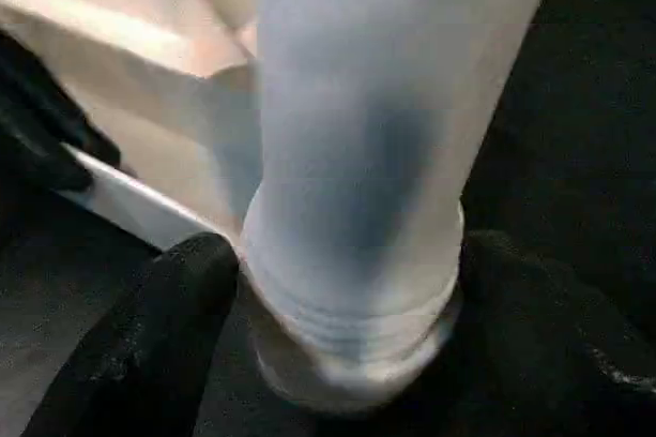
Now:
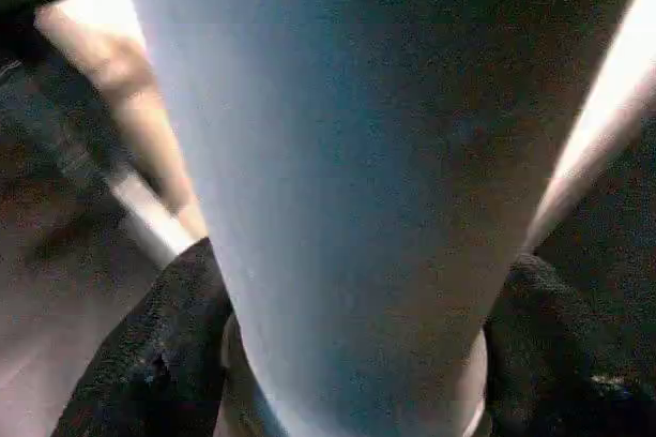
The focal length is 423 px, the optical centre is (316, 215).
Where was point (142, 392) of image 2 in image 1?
on the gripper
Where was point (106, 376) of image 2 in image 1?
on the gripper
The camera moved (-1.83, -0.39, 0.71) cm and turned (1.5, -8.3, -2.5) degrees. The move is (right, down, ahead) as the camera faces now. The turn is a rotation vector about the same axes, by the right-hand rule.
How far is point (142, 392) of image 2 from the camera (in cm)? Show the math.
In image 1: it moves with the camera, so can't triangulate
Depth ≈ 6.1 cm
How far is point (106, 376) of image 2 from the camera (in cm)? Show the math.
In image 1: it moves with the camera, so can't triangulate
Depth ≈ 5.9 cm
